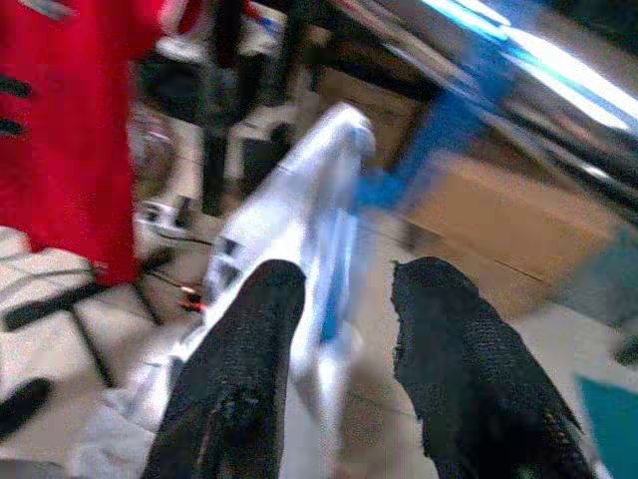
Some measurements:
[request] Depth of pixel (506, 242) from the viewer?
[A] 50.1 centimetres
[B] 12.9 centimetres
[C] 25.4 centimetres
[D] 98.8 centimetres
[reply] D
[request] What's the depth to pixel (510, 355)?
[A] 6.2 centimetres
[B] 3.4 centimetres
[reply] A
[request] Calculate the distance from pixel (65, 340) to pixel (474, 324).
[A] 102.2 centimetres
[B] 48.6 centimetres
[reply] A
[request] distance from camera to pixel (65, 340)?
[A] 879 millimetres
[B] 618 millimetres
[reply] A
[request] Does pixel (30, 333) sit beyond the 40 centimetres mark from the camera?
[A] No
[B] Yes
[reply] B
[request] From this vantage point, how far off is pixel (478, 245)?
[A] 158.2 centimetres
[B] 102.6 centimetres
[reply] B
